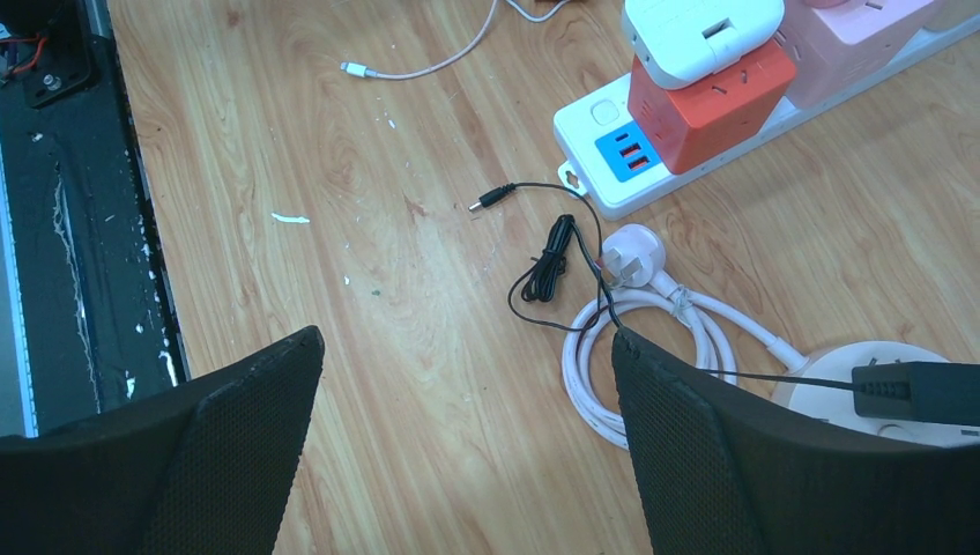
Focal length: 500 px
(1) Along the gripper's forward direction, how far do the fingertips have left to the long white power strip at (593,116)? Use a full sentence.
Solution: Projected onto the approach axis, the distance from the fingertips to the long white power strip at (593,116) comes to 0.205 metres.
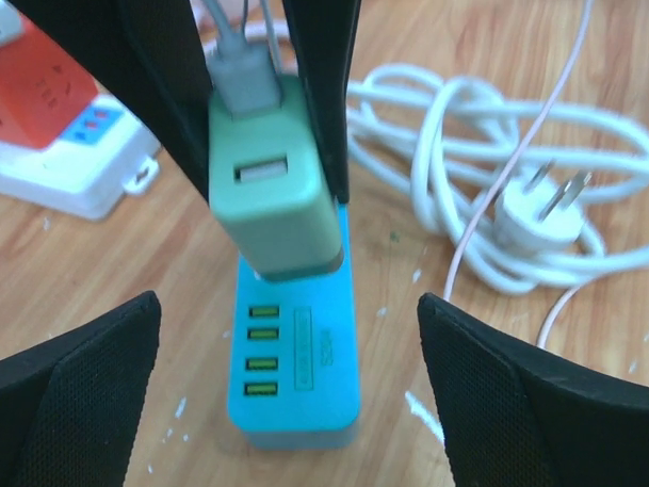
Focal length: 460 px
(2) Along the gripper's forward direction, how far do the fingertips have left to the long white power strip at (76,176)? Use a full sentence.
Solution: Projected onto the approach axis, the distance from the fingertips to the long white power strip at (76,176) comes to 0.108 metres.
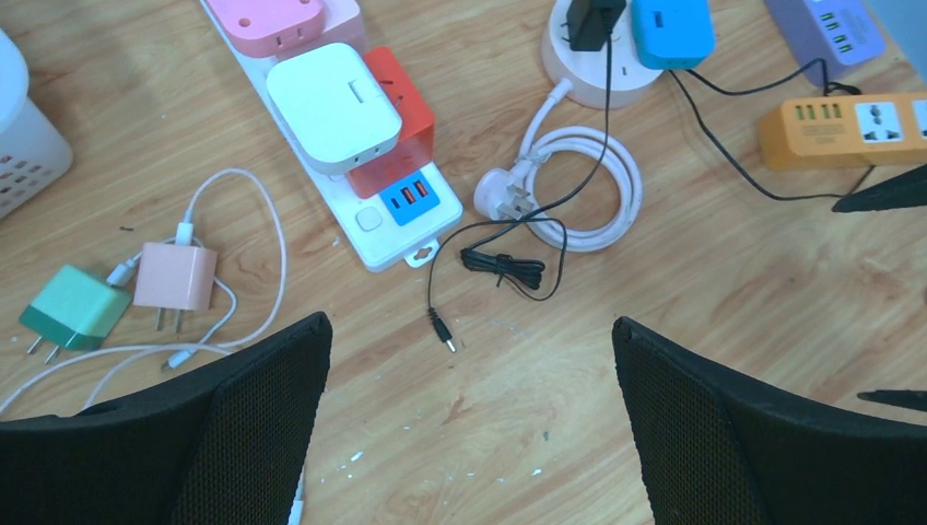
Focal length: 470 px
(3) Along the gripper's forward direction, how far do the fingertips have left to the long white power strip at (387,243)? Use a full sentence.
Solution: Projected onto the approach axis, the distance from the fingertips to the long white power strip at (387,243) comes to 0.136 metres.
